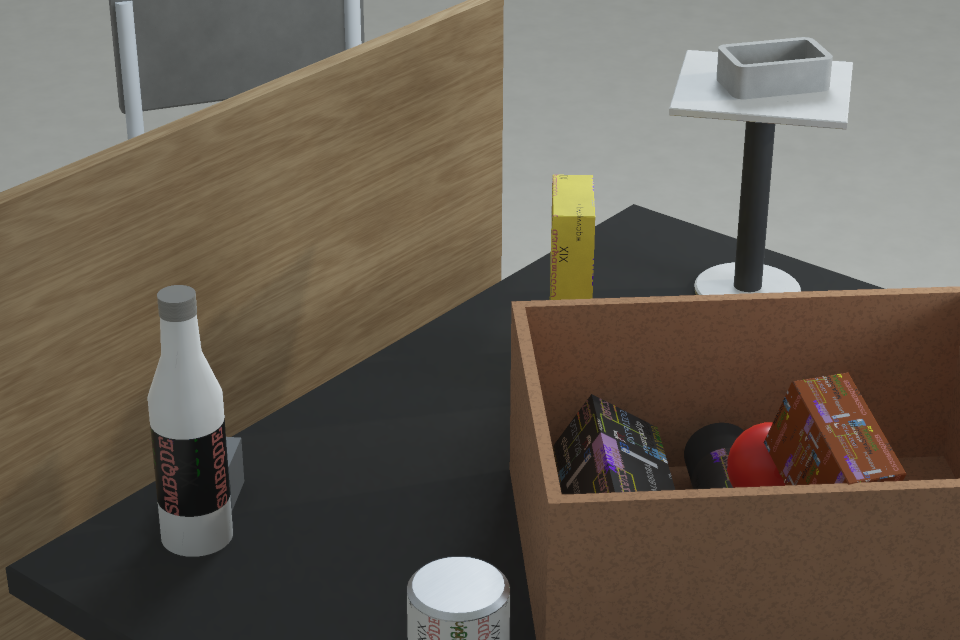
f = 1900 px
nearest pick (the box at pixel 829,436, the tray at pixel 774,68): the box
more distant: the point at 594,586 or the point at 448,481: the point at 448,481
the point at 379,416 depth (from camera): 1.8 meters
